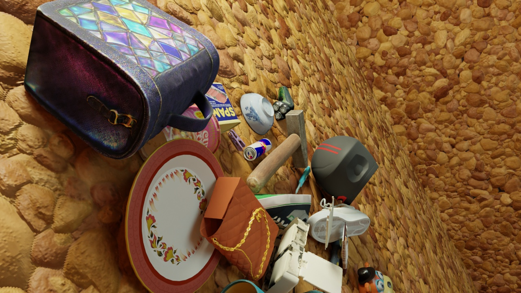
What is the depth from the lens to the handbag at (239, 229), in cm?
62.9
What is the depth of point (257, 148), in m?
0.847
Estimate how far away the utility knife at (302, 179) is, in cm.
101.4
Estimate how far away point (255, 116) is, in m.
0.918
